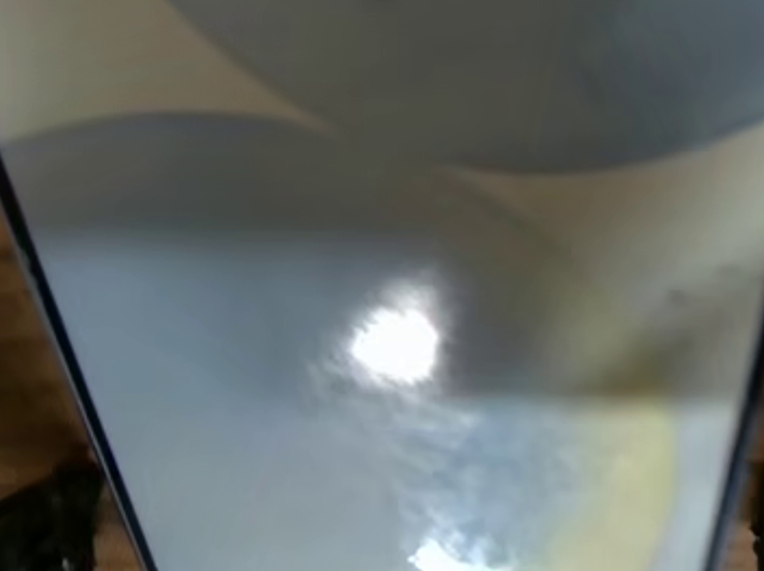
In this camera frame, is the phone at x=397, y=135 above or below where the gripper is pointing, i.e. should it move up or down? Answer: up
